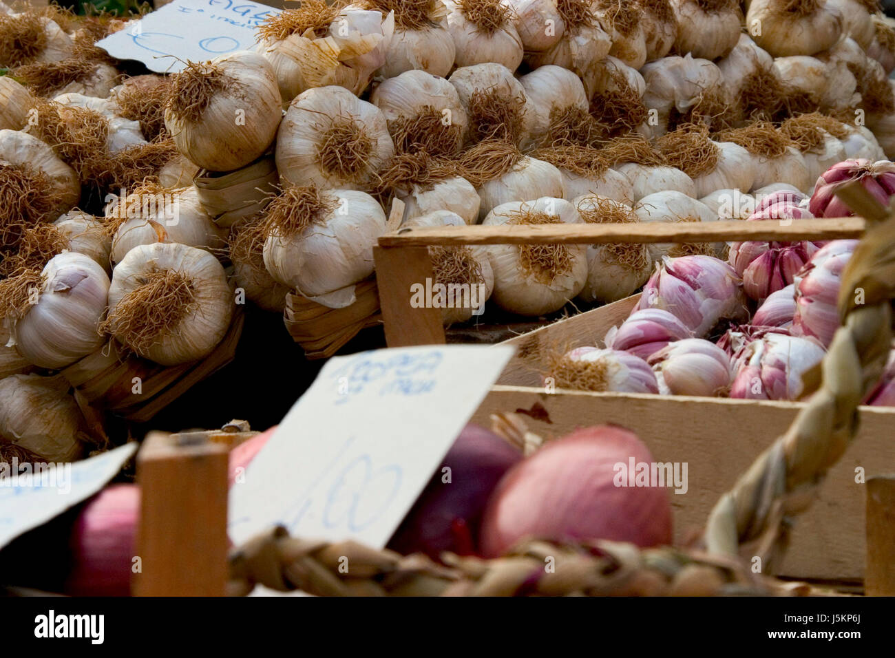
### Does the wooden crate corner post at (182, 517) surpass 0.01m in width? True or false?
true

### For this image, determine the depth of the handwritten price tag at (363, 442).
0.593m

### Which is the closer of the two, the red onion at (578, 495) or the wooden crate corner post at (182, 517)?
the wooden crate corner post

